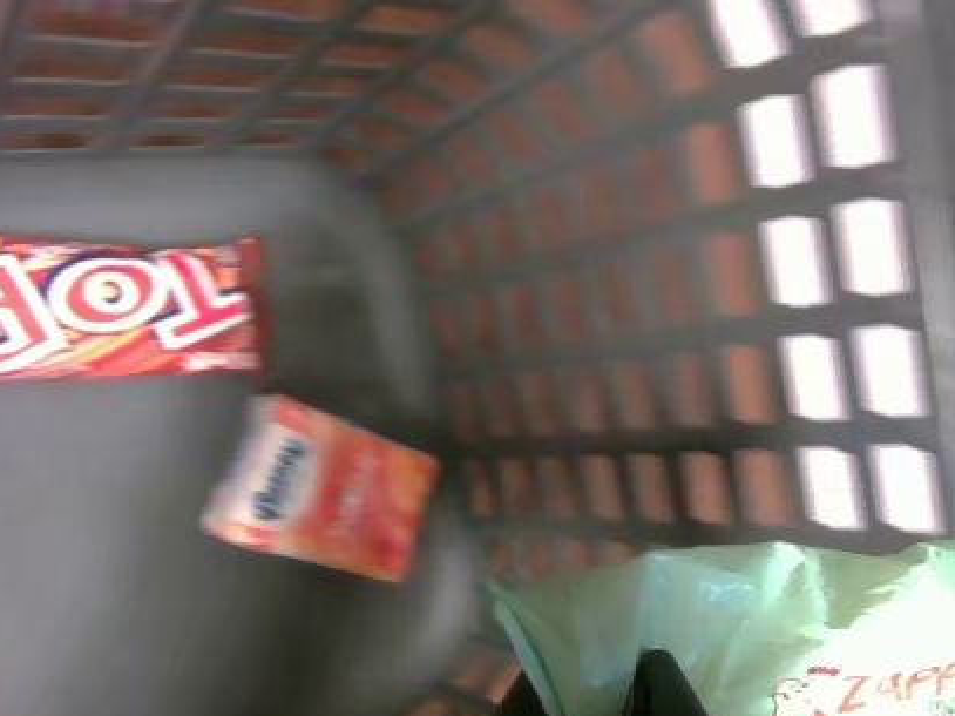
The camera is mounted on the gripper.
- The small orange box @ (322, 494) width, in centimeters?
- 5.2 centimetres
- How long is the small orange box @ (322, 494), measured along its longest visible side, in centimeters?
- 7.3 centimetres
